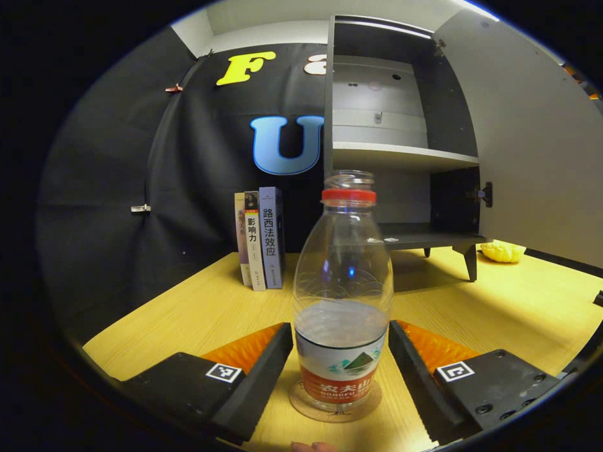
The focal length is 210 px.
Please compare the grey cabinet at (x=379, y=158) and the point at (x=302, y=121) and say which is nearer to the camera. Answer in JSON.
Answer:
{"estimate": "grey cabinet at (x=379, y=158)"}
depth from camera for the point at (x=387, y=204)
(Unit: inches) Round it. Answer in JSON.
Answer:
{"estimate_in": 24}
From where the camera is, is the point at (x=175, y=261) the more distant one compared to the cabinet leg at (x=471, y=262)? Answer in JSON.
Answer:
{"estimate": true}
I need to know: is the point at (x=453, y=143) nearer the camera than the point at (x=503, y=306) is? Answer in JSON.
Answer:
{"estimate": false}
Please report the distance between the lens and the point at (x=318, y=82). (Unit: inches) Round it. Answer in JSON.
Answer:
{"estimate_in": 30}
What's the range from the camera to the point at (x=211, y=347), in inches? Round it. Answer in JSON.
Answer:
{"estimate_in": 10}
